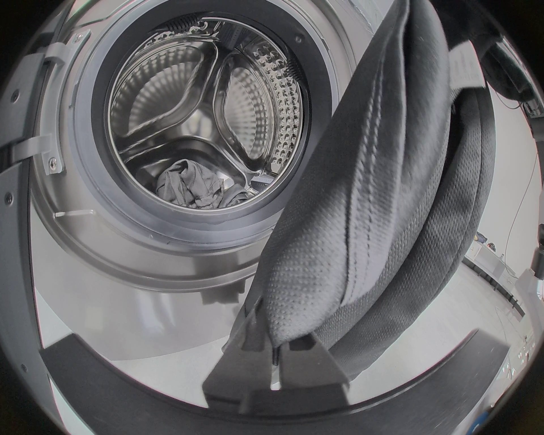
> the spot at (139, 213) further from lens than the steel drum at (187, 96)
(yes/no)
no
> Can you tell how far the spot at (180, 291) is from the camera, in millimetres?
162 millimetres
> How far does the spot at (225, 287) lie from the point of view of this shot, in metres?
0.211 metres
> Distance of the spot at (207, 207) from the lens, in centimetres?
25.0 centimetres
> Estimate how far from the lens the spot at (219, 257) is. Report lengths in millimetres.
185 millimetres
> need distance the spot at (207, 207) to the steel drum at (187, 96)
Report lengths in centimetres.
29.7 centimetres
